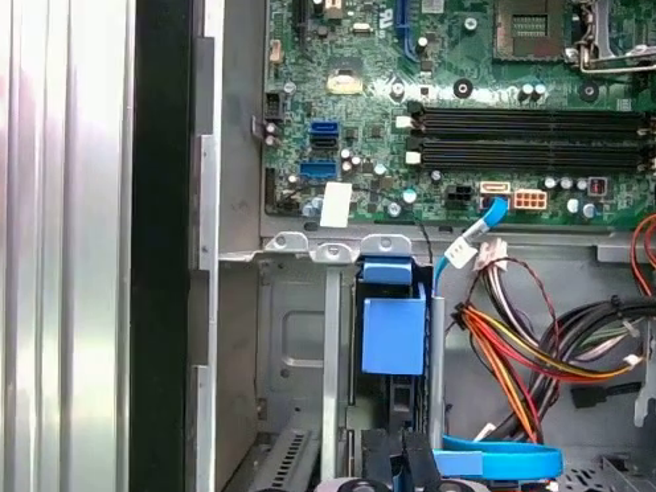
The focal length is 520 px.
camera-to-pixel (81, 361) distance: 0.362 m
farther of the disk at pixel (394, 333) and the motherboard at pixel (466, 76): the motherboard
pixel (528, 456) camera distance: 0.167 m
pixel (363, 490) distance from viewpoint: 0.113 m
